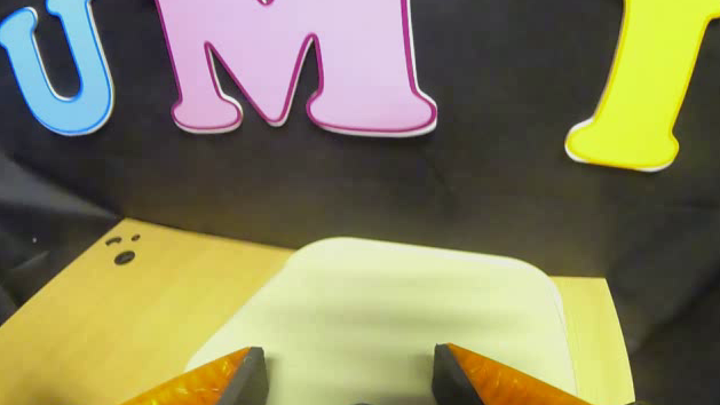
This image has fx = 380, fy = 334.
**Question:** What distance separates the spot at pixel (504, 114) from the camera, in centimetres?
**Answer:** 36.0 cm

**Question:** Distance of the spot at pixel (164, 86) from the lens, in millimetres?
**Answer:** 424 mm

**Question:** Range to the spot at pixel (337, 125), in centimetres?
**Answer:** 41.4 cm

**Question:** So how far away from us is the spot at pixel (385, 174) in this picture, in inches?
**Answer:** 18.2 in

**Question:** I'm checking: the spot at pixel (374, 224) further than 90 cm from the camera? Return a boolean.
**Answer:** False

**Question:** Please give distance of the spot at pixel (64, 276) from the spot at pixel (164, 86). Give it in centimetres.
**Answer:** 56.1 cm

